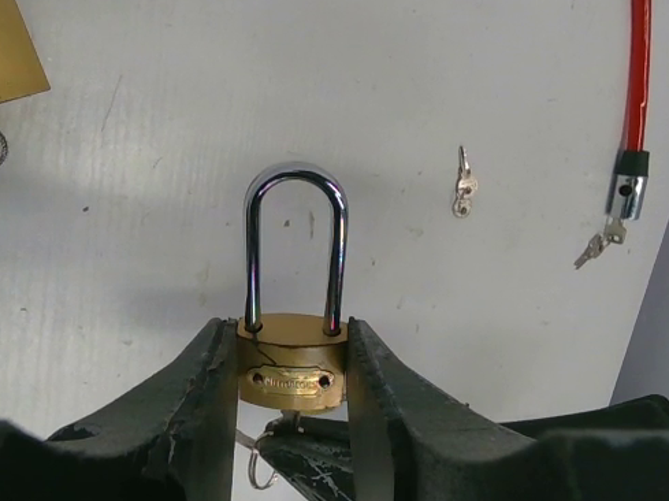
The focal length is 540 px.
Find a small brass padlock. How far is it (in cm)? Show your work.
Position in the image: (292, 353)
Edge pixels: (248, 288), (341, 288)
Span in pixels = 341 - 248 = 93 px
Physical span ~ 2.4 cm
Distance = focal length * physical span / span in pixels = 540 * 2.4 / 93 = 13.9 cm
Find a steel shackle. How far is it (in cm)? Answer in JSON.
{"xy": [341, 221], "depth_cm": 13.4}
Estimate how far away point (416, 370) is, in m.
0.387
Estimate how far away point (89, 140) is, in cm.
21.9
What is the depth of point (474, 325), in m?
0.413
